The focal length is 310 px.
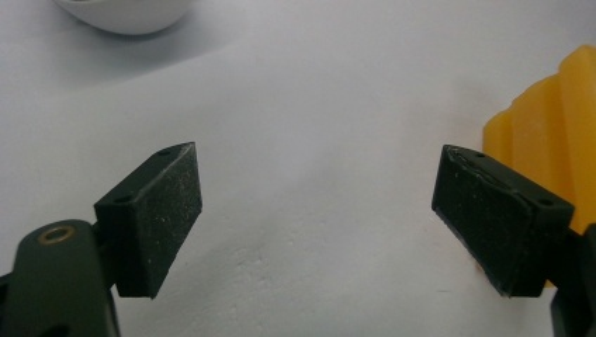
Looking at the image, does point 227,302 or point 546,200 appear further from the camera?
point 227,302

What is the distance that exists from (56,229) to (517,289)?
0.108 metres

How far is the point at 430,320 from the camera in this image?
139 mm

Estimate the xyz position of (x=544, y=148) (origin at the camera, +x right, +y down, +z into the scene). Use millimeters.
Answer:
(118, -10, 145)

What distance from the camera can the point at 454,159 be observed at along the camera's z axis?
0.298 ft

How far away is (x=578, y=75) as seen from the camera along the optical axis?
0.468 feet

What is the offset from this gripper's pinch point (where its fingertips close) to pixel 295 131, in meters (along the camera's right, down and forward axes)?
(-0.006, -0.017, 0.071)

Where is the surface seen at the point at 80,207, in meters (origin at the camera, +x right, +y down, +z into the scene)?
(-0.099, 0.017, 0.138)

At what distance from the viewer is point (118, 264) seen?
0.231ft

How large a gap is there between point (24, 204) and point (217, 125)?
0.094m

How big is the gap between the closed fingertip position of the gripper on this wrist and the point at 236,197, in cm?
6.0

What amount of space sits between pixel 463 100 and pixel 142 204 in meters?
0.221

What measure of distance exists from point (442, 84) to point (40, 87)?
25.2 cm

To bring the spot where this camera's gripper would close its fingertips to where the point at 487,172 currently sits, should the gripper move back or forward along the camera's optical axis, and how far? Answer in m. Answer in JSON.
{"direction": "back", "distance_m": 0.026}

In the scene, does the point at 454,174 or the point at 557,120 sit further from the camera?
the point at 557,120

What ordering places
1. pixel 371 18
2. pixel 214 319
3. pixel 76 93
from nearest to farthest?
pixel 214 319 → pixel 76 93 → pixel 371 18

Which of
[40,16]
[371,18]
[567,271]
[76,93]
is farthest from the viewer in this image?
[371,18]

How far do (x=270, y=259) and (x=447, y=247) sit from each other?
0.304ft

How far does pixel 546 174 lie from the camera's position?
140 millimetres

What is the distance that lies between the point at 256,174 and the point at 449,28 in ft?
0.710

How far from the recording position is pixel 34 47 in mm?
177

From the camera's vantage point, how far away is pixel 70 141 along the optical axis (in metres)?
0.153

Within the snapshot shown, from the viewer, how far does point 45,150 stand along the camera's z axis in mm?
148

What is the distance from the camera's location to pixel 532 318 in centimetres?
14.9

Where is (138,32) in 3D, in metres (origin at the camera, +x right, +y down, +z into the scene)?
(-0.095, -0.081, 0.181)

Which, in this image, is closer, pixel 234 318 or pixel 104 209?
pixel 104 209

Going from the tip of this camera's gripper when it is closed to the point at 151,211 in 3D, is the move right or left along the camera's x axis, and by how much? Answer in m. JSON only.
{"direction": "left", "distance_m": 0.040}
